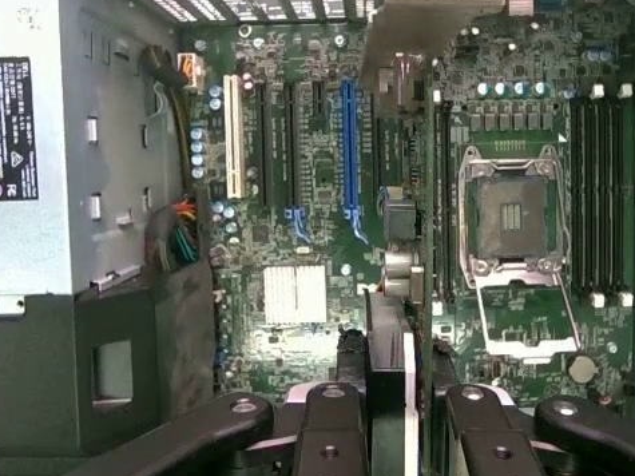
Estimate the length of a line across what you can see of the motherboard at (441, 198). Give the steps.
True size ~ 30.4 cm
Endpoints: (212, 202), (632, 196)
Size in pixels = sqrt((632 - 212)**2 + (202 - 196)**2) = 420 px
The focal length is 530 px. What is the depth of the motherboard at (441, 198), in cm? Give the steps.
Depth = focal length * true size / size in pixels = 530 * 30.4 / 420 = 38.4 cm
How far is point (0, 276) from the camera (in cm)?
23.7
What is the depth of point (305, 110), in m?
0.380
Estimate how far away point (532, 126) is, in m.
0.377
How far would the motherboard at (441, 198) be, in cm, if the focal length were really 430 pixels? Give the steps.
Depth = focal length * true size / size in pixels = 430 * 30.4 / 420 = 31.1 cm
